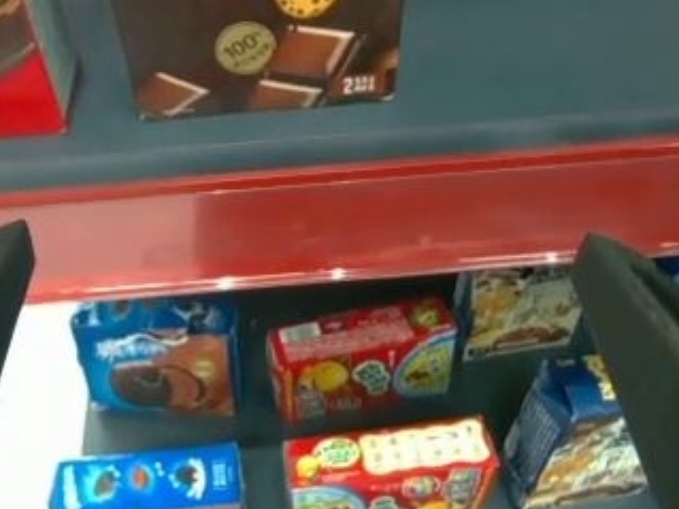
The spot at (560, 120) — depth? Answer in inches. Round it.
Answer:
9 in
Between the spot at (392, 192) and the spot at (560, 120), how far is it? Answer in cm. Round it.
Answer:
6 cm
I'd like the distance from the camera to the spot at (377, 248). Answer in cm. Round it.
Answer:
23 cm
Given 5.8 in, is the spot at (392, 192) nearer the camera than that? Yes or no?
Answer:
no
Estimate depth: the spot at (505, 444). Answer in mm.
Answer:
515 mm
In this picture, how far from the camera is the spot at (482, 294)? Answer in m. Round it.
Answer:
0.55 m
